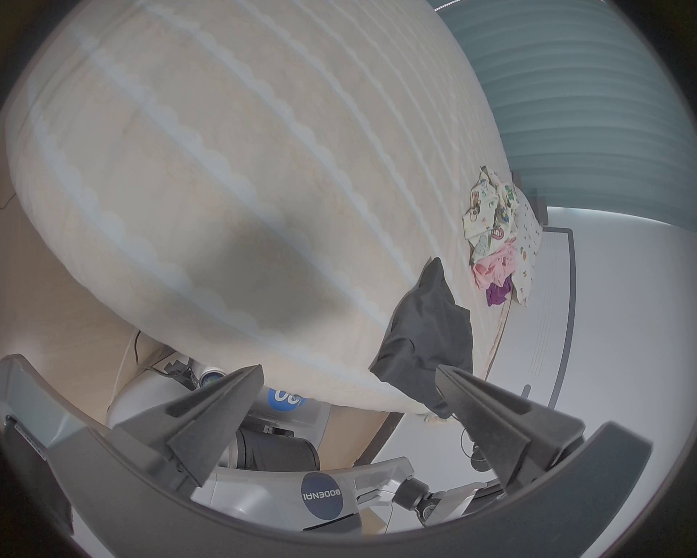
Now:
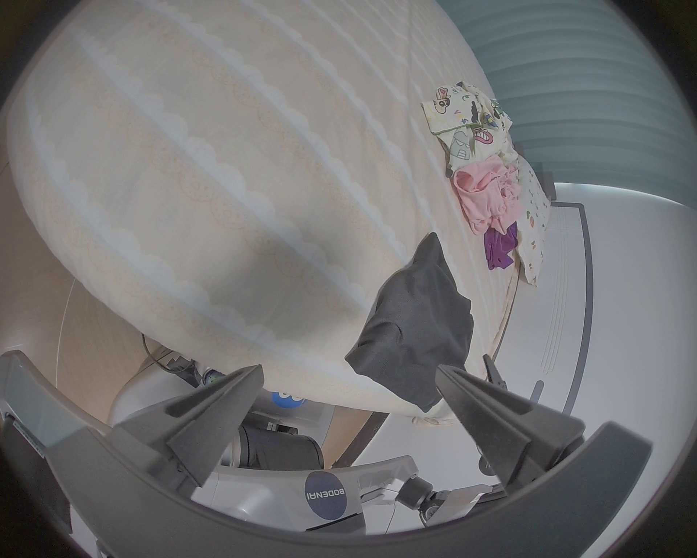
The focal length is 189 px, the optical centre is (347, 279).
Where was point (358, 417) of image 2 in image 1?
[377, 419]
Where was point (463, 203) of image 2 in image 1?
[476, 278]
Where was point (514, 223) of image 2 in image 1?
[509, 274]
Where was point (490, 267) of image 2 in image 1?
[489, 304]
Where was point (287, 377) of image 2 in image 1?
[394, 403]
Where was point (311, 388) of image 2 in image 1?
[400, 406]
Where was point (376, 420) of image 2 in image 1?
[392, 421]
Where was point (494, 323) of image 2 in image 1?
[490, 340]
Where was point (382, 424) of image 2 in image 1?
[398, 424]
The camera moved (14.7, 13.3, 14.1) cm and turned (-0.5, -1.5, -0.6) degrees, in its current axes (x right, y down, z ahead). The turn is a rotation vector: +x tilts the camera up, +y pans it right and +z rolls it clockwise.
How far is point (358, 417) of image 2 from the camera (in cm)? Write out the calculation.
Same point in image 1: (377, 419)
Lens distortion: too large to triangulate
Depth: about 88.0 cm
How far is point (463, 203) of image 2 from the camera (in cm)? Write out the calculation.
Same point in image 1: (476, 278)
Lens distortion: too large to triangulate
Depth: about 29.6 cm
